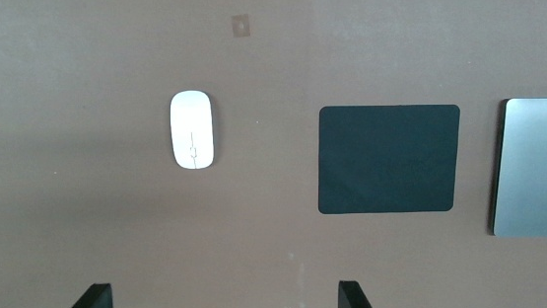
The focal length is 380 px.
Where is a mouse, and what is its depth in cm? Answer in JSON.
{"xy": [190, 108], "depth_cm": 53.8}
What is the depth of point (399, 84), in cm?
54.9
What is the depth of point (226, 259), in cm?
59.2
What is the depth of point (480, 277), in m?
0.60
